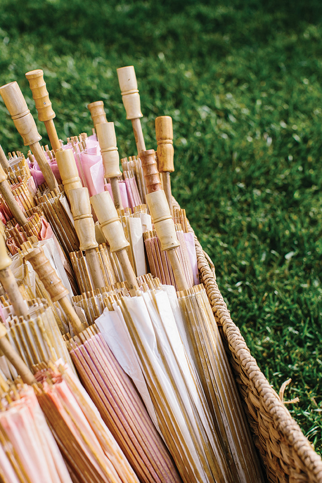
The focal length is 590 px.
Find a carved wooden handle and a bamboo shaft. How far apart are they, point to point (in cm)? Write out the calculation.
Carved wooden handle: at (83, 218), depth ≈ 76.6 cm
Bamboo shaft: at (44, 166), depth ≈ 88.5 cm
Offset in the image plane ≈ 11.1 cm
Depth offset = 88.5 - 76.6 = 11.9 cm
Distance = √(offset in the image plane² + depth offset²) = √(11.1² + 11.9²) = 16.3 cm
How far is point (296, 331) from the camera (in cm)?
110.2
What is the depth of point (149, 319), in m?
0.750
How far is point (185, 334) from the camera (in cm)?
80.0
